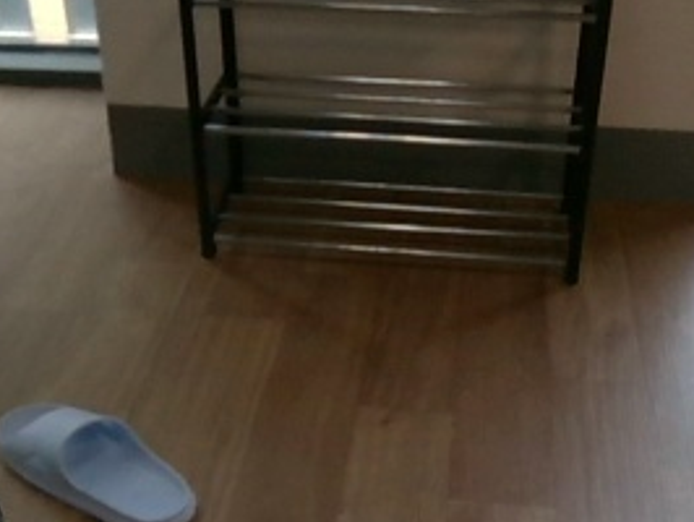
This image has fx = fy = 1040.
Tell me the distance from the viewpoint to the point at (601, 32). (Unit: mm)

1216 millimetres

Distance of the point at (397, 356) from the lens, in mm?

1096 millimetres

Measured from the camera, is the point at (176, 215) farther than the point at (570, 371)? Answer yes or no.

Yes

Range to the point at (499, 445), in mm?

979 millimetres

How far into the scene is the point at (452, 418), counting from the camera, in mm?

1012 millimetres

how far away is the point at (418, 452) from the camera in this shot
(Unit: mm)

967 millimetres

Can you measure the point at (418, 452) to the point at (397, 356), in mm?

152 millimetres

